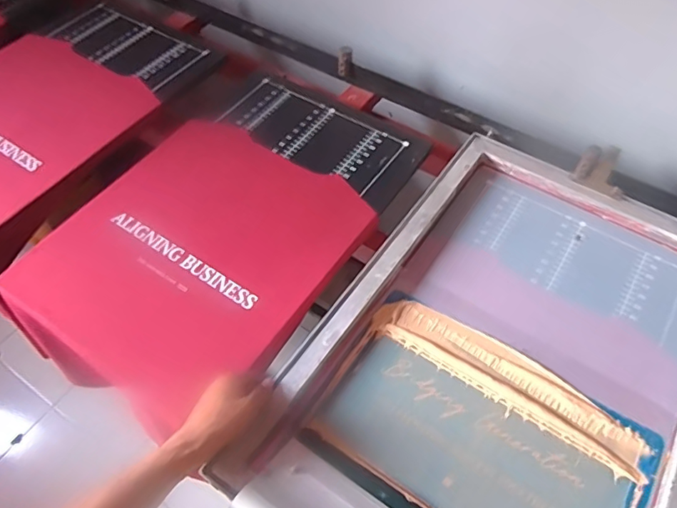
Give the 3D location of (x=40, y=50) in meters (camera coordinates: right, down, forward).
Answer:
(-0.582, -0.400, 1.036)

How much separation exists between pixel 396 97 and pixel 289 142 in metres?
0.240

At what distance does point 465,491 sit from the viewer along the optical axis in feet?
1.835

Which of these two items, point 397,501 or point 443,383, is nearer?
point 397,501

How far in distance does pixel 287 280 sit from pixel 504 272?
0.316m

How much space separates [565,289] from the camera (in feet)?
2.322

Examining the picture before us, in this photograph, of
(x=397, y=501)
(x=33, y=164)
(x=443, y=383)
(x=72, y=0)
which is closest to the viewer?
(x=397, y=501)

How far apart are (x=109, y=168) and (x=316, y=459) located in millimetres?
646

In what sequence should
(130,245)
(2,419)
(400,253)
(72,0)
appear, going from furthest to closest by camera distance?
(2,419) > (72,0) > (130,245) > (400,253)

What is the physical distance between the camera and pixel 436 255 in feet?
2.474

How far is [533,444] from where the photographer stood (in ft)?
1.916

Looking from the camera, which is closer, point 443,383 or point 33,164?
point 443,383

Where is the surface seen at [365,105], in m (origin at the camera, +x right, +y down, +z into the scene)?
(0.055, -0.286, 0.984)

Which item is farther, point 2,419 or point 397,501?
point 2,419

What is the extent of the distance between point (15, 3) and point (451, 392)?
120.6cm

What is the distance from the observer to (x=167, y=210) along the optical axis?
0.827 meters

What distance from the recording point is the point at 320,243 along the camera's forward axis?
77.4cm

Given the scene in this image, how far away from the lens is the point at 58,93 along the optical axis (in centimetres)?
94.1

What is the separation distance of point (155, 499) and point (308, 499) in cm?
14.9

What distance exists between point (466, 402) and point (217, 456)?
296 millimetres

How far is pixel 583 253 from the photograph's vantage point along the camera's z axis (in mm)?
739

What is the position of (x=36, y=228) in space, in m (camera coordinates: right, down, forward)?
(-0.498, -0.042, 0.875)

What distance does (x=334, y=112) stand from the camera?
0.935m
